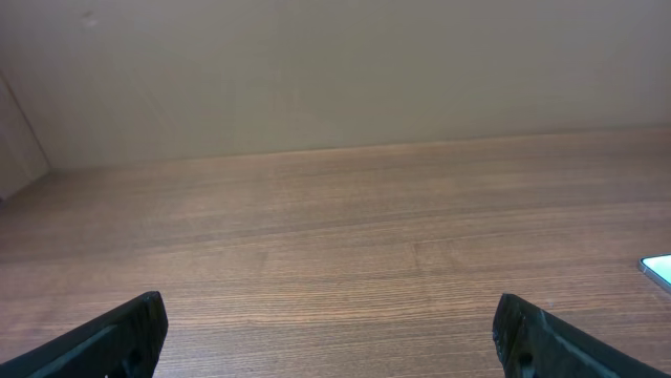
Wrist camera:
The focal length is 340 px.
The phone — left of the gripper or not? (yes/no)
No.
Question for the scene: gripper goes 0.4 metres ahead in its facing direction — is the phone still beyond it? (yes/no)
No.
